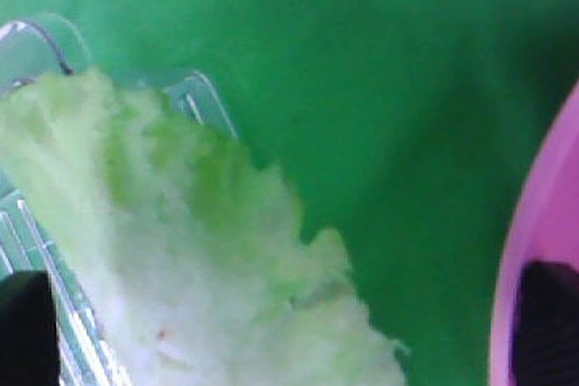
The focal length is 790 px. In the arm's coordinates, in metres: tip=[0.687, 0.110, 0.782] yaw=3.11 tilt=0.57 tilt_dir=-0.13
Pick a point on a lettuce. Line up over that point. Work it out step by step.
Lettuce: pixel (234, 322)
Spot straight below the gripper: (290, 317)
Error right in the image ~ -0.009 m
Error up in the image ~ -0.003 m
Image right, in the arm's axes = (cos(yaw), sin(yaw)) = (cos(3.11), sin(3.11)) = (-1.000, 0.032)
Image up, in the arm's axes = (-sin(yaw), cos(yaw)) = (-0.032, -1.000)
Move = error right * image right + error up * image up = -0.009 * (-1.000, 0.032) + (-0.003) * (-0.032, -1.000) = (0.009, 0.003) m
New position = tip + move = (0.687, 0.110) + (0.009, 0.003) = (0.696, 0.113) m
Distance to move = sqrt(0.009**2 + 0.003**2) = 0.009 m
Lined up before moving (within 0.02 m)? 0.009 < 0.02, so yes
